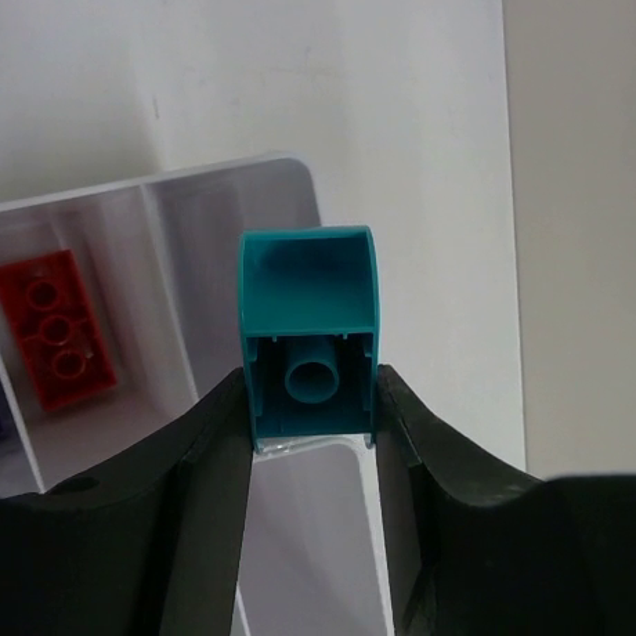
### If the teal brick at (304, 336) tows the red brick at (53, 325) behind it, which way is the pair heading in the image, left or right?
right

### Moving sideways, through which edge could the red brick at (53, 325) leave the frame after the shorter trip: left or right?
left

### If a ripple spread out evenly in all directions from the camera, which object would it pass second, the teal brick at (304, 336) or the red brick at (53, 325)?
the red brick

